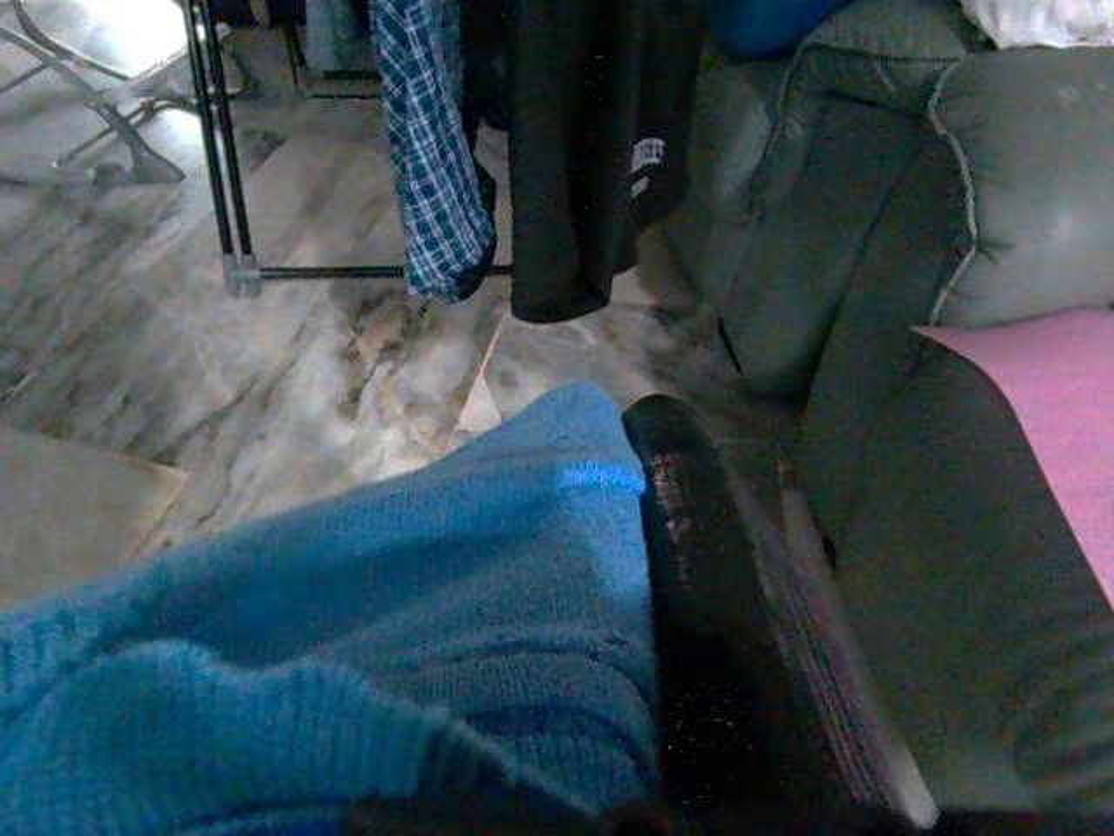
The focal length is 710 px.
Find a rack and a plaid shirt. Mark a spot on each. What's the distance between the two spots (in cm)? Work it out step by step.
Rack: at (246, 277), depth: about 110.5 cm
Plaid shirt: at (446, 222), depth: about 58.1 cm
Offset in the image plane: about 40.2 cm
Depth offset = 110.5 - 58.1 = 52.4 cm
Distance = sqrt(offset in the image plane^2 + depth offset^2) = sqrt(40.2^2 + 52.4^2) = 66.0 cm
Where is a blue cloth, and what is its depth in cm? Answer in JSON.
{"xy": [430, 631], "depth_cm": 6.9}
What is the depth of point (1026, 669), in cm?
52.2
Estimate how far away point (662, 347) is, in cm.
116.0
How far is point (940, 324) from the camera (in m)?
0.602
